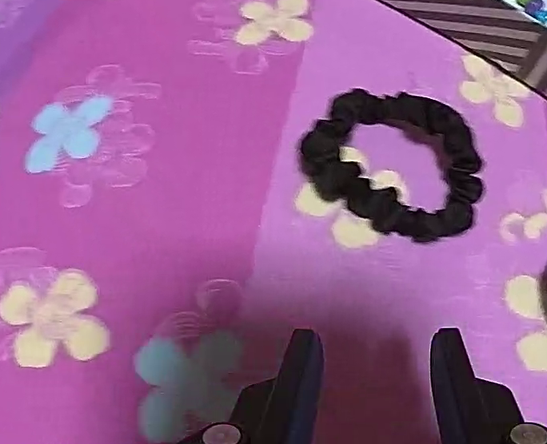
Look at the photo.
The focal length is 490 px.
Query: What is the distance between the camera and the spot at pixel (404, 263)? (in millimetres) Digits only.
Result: 171
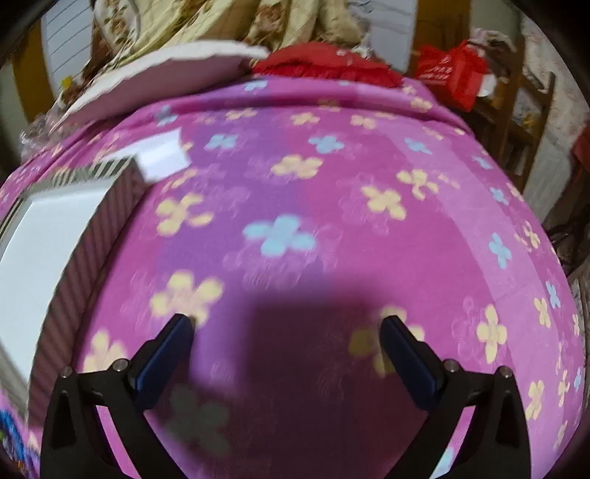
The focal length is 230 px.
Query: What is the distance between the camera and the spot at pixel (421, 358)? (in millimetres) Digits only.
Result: 67
